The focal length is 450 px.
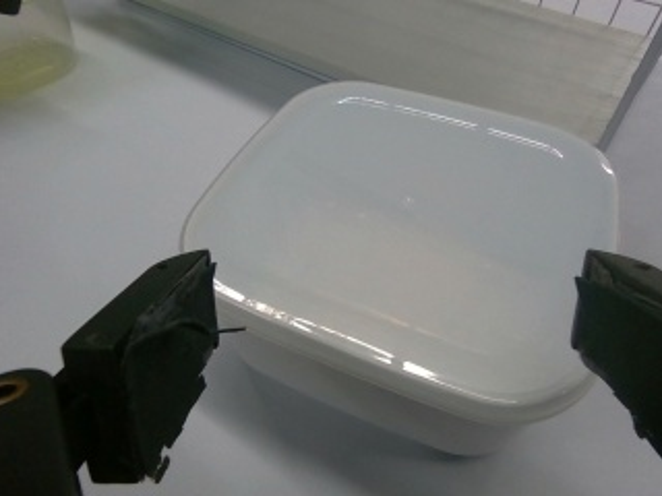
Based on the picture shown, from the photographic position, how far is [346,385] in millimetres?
159

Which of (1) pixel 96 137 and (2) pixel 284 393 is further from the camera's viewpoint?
(1) pixel 96 137

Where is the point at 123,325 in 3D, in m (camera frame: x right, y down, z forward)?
(-0.031, 0.012, 0.069)

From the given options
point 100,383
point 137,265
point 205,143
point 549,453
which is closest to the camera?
point 100,383

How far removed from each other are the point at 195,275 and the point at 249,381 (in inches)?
4.12

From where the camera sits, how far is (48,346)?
19.4cm

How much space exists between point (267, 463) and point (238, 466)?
0.034 feet

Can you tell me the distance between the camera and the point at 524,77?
268mm

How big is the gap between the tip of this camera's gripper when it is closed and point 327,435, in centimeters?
8.5

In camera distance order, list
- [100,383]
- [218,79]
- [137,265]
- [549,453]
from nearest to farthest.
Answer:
[100,383]
[549,453]
[137,265]
[218,79]

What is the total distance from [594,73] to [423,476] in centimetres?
25.5

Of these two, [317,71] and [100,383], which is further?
[317,71]

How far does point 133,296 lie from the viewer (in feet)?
0.253

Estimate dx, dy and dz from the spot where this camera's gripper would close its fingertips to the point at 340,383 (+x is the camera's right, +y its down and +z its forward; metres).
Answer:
(-0.011, 0.042, 0.048)

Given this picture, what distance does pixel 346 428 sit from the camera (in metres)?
0.167

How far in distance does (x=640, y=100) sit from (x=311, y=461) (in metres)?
0.284

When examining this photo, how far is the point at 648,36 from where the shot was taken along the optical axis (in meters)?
0.293

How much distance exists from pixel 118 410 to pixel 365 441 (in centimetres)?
11.8

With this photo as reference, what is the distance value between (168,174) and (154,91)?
0.084 metres

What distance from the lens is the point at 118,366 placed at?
2.51 inches

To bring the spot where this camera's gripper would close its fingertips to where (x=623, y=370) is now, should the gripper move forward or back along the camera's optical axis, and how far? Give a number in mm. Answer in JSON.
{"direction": "back", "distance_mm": 33}

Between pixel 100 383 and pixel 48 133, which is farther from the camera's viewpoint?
pixel 48 133

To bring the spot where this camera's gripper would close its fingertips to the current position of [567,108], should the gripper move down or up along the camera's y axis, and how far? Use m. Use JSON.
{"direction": "up", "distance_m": 0.086}

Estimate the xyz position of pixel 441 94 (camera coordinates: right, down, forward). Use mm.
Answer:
(65, -91, 261)

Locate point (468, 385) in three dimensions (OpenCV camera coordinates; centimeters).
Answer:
(3.8, 3.8, 12.3)

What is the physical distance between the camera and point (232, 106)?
28.9cm

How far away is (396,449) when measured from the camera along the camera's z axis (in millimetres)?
162
